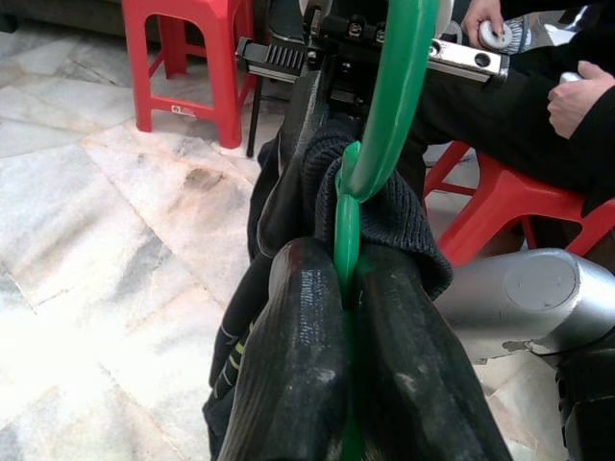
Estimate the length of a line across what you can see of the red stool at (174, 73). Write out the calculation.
Actual size ≈ 30.4 cm
Edge pixels: (132, 73), (235, 73)
Size in pixels = 235 - 132 = 103 px
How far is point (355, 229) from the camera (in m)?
0.080
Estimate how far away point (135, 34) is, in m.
1.055
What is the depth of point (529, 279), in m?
0.313
